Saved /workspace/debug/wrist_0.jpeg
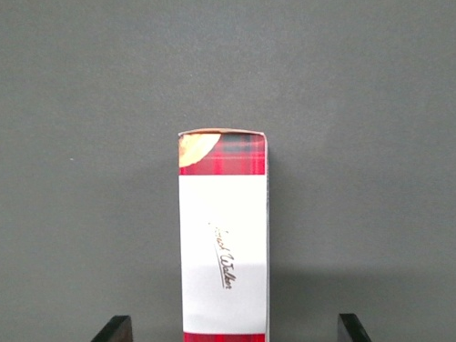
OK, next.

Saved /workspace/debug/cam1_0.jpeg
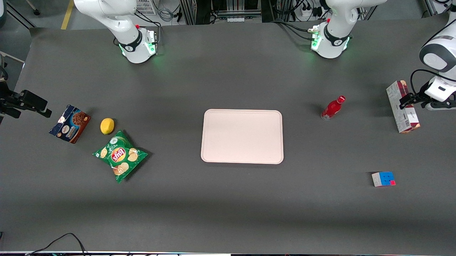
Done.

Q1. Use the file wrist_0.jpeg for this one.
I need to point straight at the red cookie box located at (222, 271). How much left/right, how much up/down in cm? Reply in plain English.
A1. 0.5cm left and 1.9cm up, roughly.

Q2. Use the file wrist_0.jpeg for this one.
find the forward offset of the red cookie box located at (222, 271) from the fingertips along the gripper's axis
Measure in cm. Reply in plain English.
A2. 0.8cm or so.

